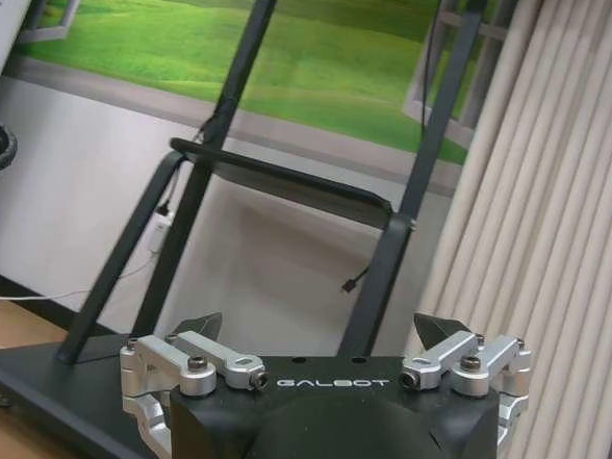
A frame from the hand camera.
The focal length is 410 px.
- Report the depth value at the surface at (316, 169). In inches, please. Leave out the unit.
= 42.8
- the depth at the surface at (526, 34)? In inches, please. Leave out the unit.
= 35.1
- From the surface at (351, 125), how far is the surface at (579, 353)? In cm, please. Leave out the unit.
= 71.1
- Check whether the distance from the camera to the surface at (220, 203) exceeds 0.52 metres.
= yes
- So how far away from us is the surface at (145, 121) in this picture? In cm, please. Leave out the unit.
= 124.4
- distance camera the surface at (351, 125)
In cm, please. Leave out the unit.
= 108.1
